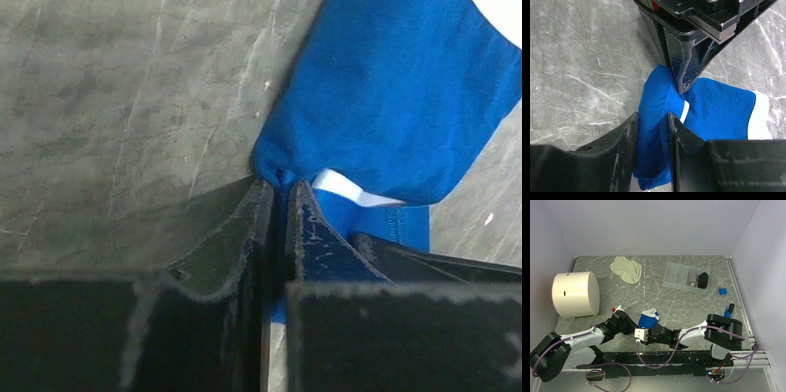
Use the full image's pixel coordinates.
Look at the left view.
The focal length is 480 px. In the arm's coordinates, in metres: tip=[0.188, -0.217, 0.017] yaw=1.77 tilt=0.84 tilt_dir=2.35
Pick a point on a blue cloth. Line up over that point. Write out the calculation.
Blue cloth: pixel (412, 74)
Where the gripper would land: (268, 176)
Gap right in the picture ≈ 0.048 m
Gap up in the picture ≈ 0.028 m
Picture right, in the arm's axes = (cos(yaw), sin(yaw)) = (cos(1.77), sin(1.77)) = (-0.198, 0.980)
Picture up, in the arm's axes = (-sin(yaw), cos(yaw)) = (-0.980, -0.198)
Move = gap right × picture right + gap up × picture up = 0.048 × (-0.198, 0.980) + 0.028 × (-0.980, -0.198) = (-0.037, 0.041) m
Goal = tip + move = (0.188, -0.217) + (-0.037, 0.041) = (0.151, -0.176) m
Length of the move = √((-0.037)² + 0.041²) = 0.055 m
Lined up before moving (within 0.02 m)? 0.055 ≥ 0.02, so no
